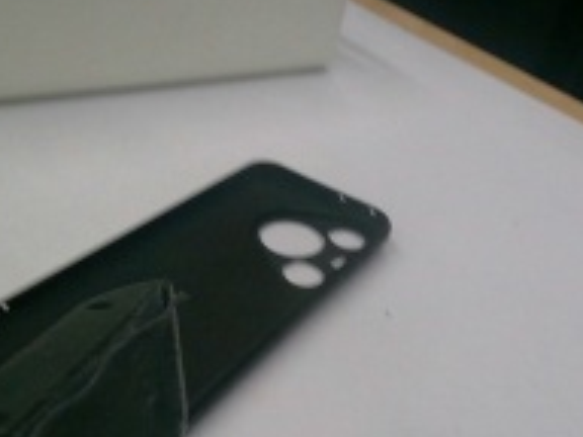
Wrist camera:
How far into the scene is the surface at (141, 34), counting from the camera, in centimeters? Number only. 37.6
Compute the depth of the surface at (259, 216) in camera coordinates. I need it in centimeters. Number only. 31.0
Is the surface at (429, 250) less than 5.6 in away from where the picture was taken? no
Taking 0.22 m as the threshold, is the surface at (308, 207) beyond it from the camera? yes
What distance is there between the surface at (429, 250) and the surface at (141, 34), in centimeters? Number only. 19.3
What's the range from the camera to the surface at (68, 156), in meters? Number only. 0.330
